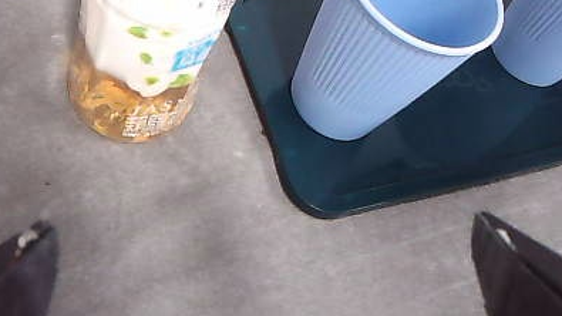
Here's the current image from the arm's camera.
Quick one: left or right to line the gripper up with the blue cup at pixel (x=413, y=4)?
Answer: Right
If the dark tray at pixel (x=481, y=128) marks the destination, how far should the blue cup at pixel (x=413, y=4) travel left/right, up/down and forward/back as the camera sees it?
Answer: Right 5.6 cm; down 7.1 cm; forward 5.9 cm
